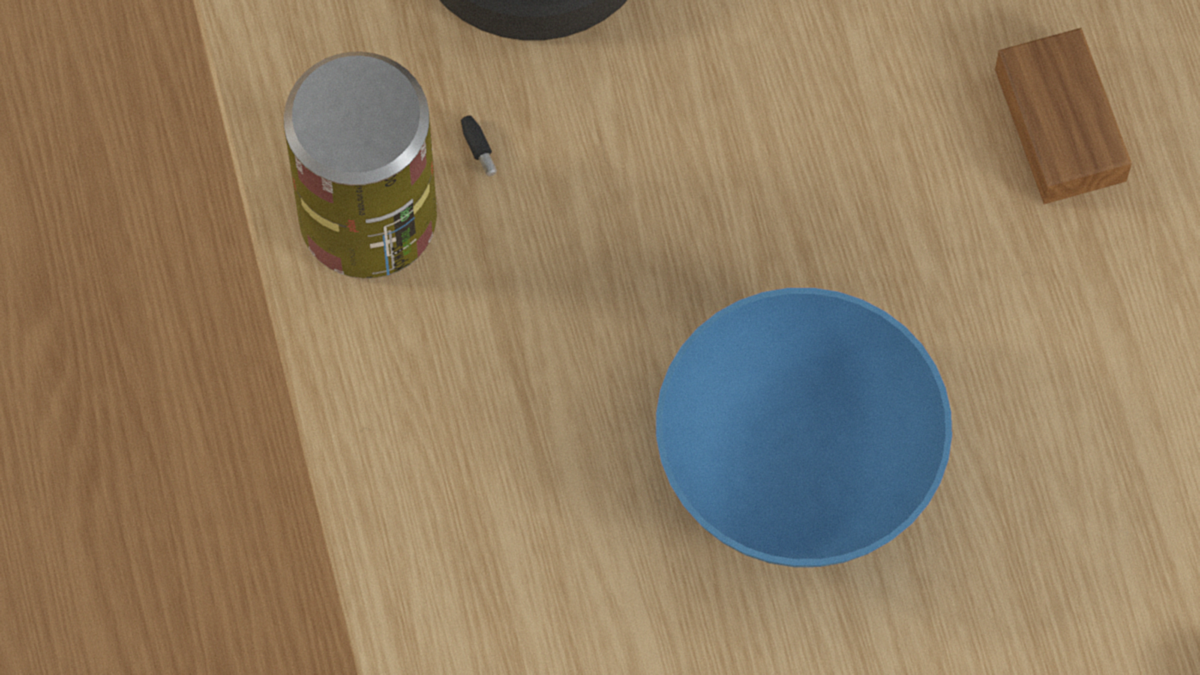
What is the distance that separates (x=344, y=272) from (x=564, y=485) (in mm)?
148

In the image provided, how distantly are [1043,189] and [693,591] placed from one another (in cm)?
25.9

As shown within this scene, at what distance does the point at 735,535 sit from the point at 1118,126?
0.276 meters

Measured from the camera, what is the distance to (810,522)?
2.105 meters

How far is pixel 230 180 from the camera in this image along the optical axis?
10.414ft

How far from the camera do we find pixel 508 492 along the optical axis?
6.938ft

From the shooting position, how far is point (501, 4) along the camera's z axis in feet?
7.113

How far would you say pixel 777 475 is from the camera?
83.22 inches

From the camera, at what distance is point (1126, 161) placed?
2.150 m

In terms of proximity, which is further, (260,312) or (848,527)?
(260,312)

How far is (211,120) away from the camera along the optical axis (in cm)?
319.1

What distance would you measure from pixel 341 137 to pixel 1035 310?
1.139 feet

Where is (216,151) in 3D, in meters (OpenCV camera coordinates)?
(-0.269, -0.131, 3.182)

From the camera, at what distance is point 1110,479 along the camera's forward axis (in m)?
2.118

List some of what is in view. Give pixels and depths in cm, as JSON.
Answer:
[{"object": "block", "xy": [1063, 116], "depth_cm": 215.8}, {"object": "plug", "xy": [477, 144], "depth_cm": 216.9}]

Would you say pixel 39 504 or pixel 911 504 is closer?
pixel 911 504

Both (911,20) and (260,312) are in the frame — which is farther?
(260,312)

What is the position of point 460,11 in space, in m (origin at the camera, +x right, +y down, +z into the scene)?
(-0.067, -0.158, 2.190)
